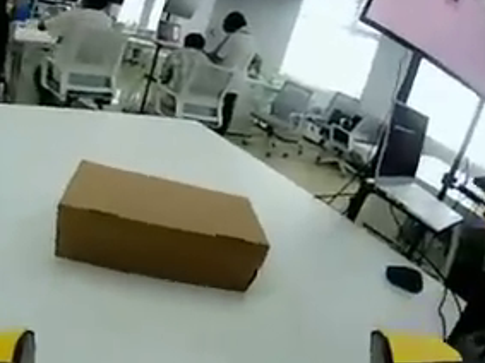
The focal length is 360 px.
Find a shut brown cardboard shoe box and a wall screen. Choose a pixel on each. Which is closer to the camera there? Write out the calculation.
Shut brown cardboard shoe box: at (161, 223), depth ~ 47.5 cm
Wall screen: at (446, 5), depth ~ 74.6 cm
Compare the depths: 47.5 < 74.6
Answer: shut brown cardboard shoe box
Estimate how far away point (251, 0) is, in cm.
600.0
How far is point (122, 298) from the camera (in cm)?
44.9
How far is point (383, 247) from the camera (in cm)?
83.8
